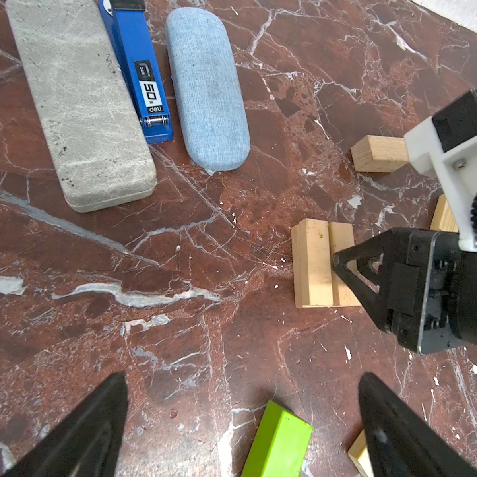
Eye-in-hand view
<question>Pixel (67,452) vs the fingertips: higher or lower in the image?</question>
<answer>Lower.</answer>
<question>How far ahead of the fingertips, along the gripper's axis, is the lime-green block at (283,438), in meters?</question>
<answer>~0.056 meters.</answer>
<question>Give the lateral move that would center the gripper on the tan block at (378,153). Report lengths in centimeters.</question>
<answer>15.6 centimeters to the right.</answer>
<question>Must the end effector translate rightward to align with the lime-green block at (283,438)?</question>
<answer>Yes.</answer>
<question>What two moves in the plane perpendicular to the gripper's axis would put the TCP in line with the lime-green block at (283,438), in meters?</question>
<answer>0.030 meters to the right, 0.130 meters down.</answer>
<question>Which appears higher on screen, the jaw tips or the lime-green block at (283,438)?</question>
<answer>The jaw tips.</answer>
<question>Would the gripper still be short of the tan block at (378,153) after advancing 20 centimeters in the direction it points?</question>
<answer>Yes.</answer>
